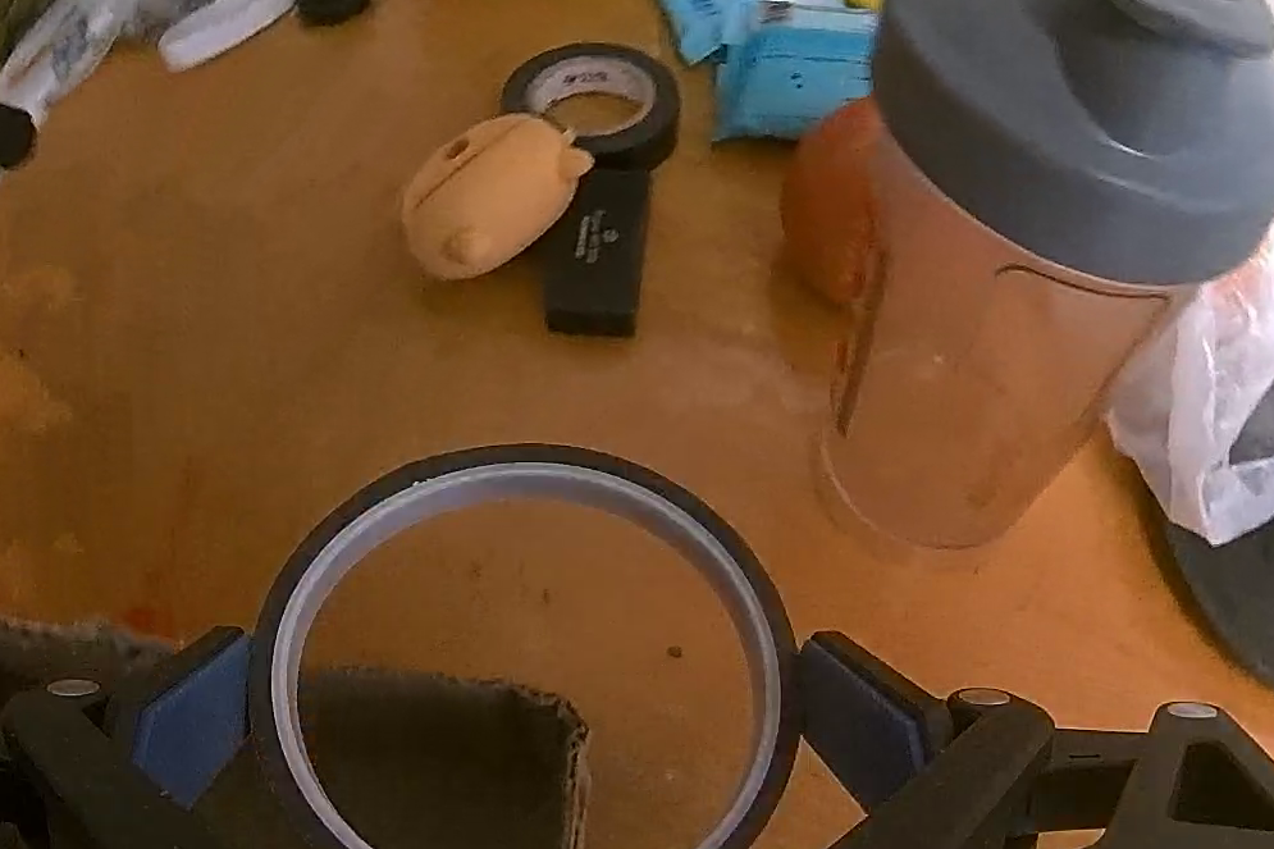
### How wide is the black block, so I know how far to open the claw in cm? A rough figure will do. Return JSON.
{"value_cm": 3}

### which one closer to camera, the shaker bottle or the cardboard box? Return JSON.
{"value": "shaker bottle"}

